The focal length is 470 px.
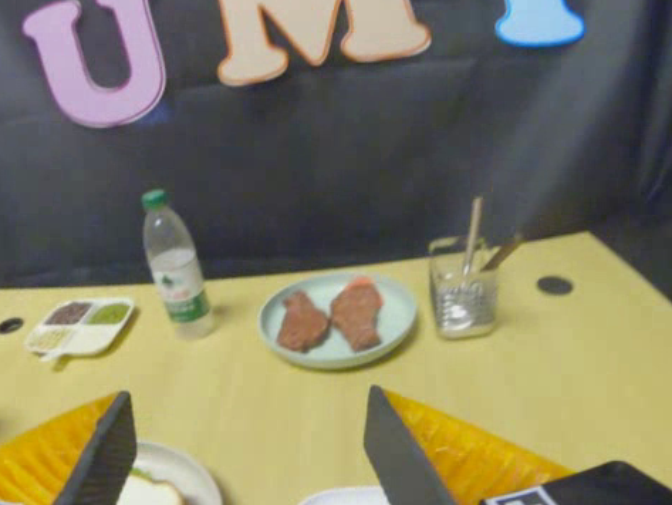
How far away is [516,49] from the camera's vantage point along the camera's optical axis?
2.040 feet

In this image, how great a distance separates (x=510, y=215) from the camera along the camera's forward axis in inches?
29.82

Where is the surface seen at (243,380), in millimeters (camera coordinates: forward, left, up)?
(534, 106, -178)

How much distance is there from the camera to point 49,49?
2.100ft

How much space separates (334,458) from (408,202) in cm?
49.5

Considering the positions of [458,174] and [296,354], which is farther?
[458,174]

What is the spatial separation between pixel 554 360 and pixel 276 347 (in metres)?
0.335

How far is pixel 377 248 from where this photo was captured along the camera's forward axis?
2.678ft

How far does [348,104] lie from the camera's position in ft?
2.255

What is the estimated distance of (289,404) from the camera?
1.605 ft

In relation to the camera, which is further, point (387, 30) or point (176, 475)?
point (387, 30)

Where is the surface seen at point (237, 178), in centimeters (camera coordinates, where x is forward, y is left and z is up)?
(75.9, 16.3, 14.2)

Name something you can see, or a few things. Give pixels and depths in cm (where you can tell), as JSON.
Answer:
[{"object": "pale green plate", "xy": [340, 319], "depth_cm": 60.6}, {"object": "glass", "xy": [465, 289]}, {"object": "clear plastic bottle", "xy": [176, 263]}]

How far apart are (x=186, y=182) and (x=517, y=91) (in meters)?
0.582

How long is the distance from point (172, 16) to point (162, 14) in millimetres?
18

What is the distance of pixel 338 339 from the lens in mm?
591

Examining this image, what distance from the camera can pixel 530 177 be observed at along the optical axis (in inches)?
28.33

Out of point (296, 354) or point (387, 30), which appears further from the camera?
point (387, 30)
